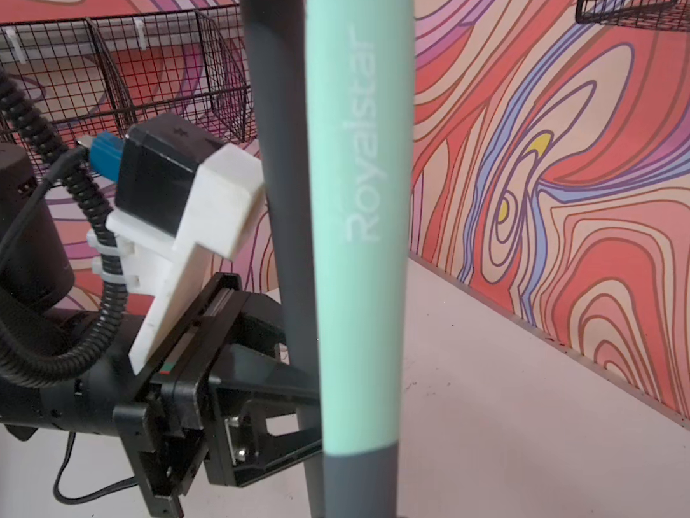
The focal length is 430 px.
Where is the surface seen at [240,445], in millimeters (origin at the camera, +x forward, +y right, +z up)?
(194, -49, -82)

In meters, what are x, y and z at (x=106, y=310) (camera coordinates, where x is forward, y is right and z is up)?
(0.185, -0.102, -0.021)

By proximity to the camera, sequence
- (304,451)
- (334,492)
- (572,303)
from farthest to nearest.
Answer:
(572,303)
(304,451)
(334,492)

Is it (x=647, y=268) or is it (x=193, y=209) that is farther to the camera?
(x=647, y=268)

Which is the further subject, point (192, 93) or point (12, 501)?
point (192, 93)

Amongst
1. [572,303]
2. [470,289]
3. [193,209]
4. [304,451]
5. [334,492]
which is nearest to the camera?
[334,492]

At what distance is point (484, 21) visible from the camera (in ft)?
1.994

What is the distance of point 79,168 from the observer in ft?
0.531

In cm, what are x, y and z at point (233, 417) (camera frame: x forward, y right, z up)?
(18.3, -4.9, -6.5)

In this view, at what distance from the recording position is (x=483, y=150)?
26.16 inches

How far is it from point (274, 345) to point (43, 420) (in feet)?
0.377

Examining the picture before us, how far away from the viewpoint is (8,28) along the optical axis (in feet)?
1.561

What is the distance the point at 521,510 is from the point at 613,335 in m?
0.278

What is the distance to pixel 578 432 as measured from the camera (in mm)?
467

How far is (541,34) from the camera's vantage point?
1.797 feet

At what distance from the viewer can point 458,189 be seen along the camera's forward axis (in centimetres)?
72.6

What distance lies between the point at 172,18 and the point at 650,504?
73.9 centimetres

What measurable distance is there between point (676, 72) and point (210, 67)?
555 mm

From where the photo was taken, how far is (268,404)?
0.182m

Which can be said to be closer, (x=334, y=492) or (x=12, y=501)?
(x=334, y=492)

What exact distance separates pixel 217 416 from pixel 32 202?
10.2 centimetres

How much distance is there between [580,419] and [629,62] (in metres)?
0.377

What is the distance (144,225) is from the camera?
0.530 ft
